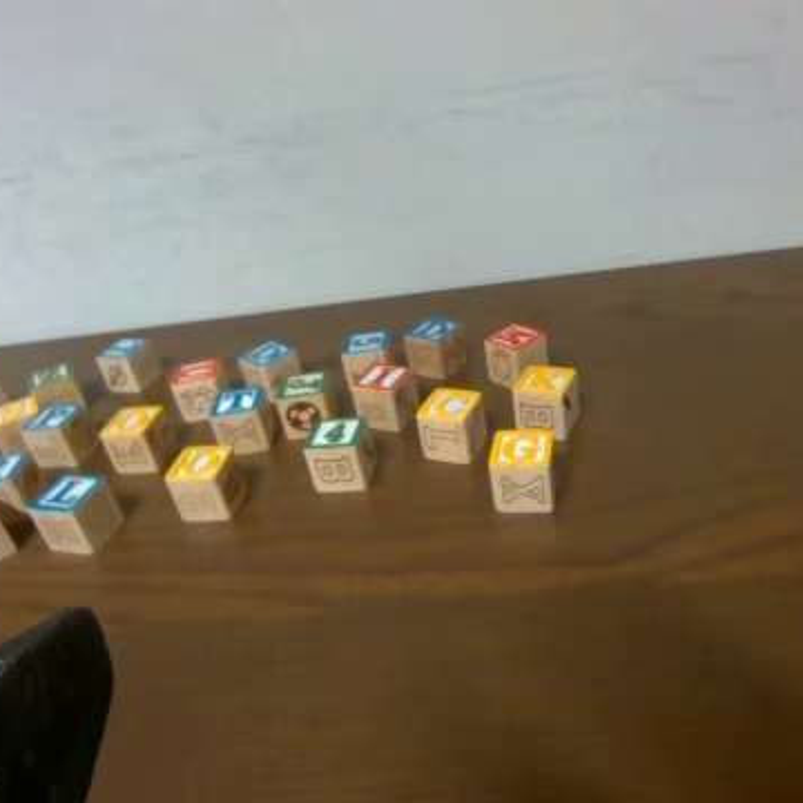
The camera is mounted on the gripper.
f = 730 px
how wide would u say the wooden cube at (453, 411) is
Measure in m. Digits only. 0.037
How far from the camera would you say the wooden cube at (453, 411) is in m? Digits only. 0.398
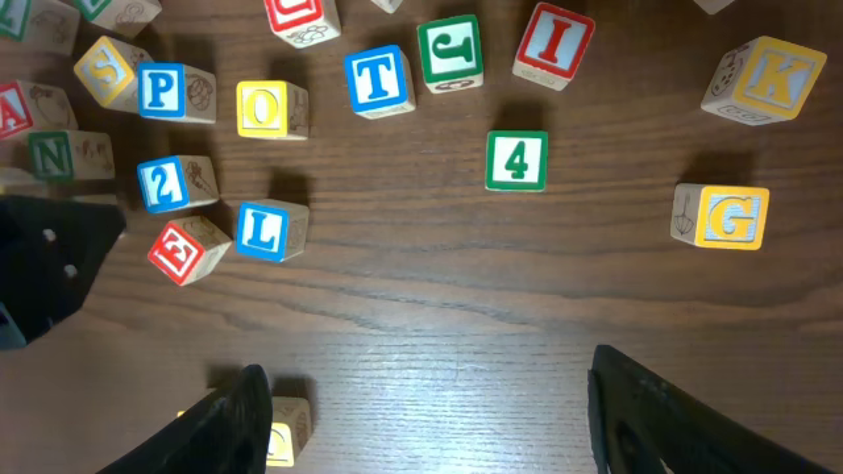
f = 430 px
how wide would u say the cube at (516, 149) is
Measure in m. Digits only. 0.030
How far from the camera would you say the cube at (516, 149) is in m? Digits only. 0.216
